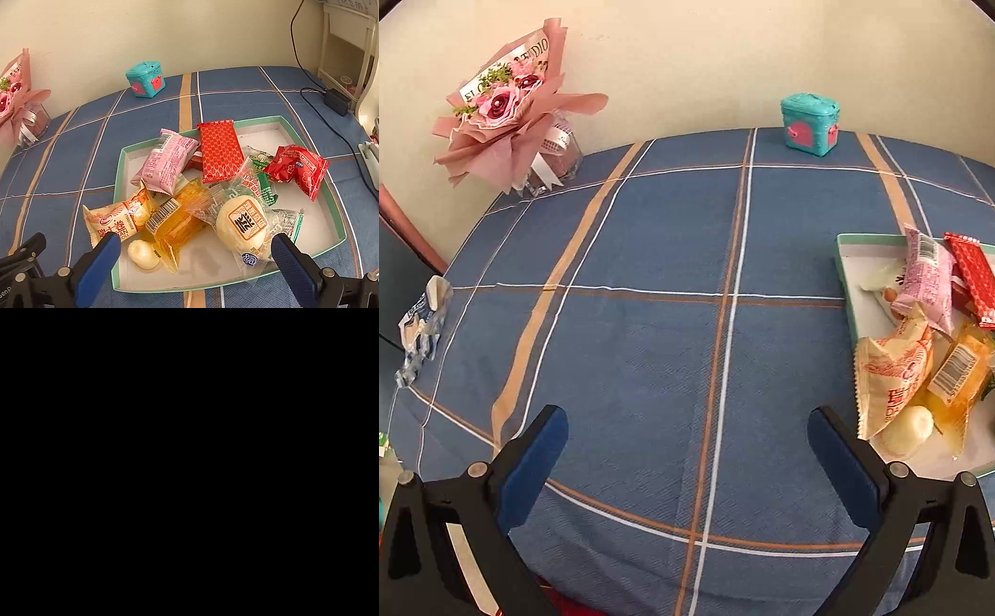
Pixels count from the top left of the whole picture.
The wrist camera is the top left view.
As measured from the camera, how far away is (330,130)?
0.289 metres

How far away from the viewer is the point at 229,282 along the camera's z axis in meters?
0.145

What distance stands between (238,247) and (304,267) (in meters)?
0.084

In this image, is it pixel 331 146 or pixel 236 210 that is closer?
pixel 236 210

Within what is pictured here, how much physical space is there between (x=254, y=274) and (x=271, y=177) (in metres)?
0.121

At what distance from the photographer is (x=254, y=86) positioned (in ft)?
1.377

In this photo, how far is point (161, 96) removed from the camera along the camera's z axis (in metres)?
0.458

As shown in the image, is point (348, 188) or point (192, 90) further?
point (192, 90)

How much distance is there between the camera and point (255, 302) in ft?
0.457

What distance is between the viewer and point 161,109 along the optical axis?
16.06 inches

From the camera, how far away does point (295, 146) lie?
0.207m

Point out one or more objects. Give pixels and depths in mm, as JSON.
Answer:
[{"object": "glossy orange packet", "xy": [176, 223], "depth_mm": 176}, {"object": "flat red foil sachet", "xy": [220, 151], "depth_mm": 245}, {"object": "pink crinkled pack", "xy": [164, 162], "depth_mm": 229}, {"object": "tray", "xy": [338, 225], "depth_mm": 156}, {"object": "puffy red bag", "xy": [298, 166], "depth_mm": 187}, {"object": "blue plaid tablecloth", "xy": [72, 155], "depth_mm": 377}]

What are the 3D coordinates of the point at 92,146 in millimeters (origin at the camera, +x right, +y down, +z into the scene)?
(-226, -25, 380)

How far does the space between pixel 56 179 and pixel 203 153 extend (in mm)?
348

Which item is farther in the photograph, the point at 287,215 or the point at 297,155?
the point at 297,155

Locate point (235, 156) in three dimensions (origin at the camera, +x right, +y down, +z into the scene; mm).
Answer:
(61, 4, 233)

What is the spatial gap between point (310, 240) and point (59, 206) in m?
0.434

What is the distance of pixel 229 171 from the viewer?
0.721 ft
